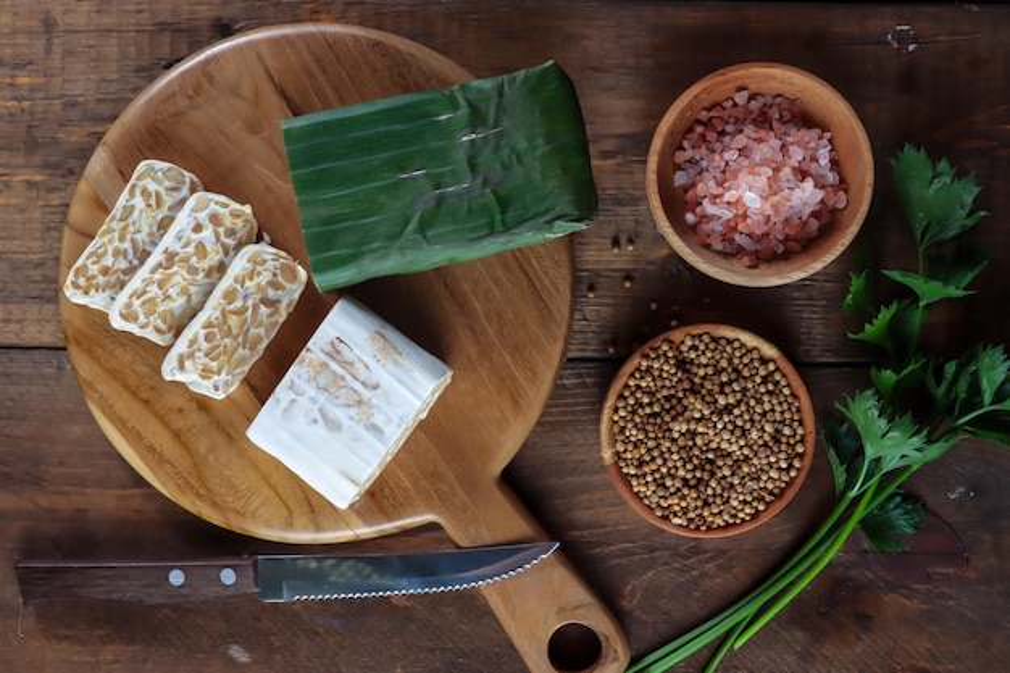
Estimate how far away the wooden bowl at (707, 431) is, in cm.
73.8
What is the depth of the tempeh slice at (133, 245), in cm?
70.5
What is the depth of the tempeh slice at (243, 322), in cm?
70.0
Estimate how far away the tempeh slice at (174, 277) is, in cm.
70.1
